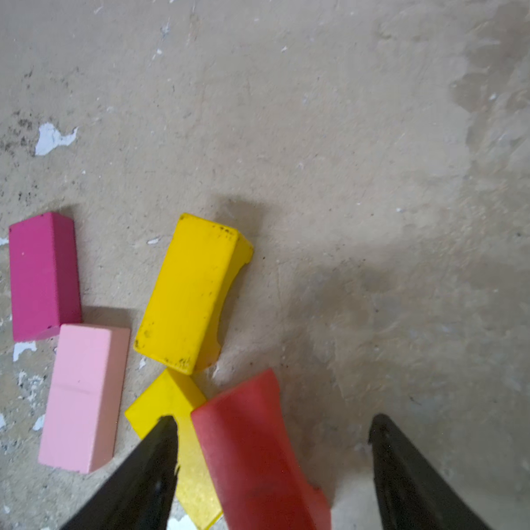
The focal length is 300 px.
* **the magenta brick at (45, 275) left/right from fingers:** left 0.115 m
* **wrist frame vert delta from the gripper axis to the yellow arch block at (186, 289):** up 0.023 m
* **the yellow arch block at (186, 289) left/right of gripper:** left
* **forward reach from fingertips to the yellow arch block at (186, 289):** 0.044 m
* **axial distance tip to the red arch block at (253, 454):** 0.006 m
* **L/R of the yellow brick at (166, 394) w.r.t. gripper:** left
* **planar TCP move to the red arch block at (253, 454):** left 0.006 m, down 0.019 m
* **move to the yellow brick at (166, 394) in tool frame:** left 0.046 m, down 0.022 m, forward 0.034 m
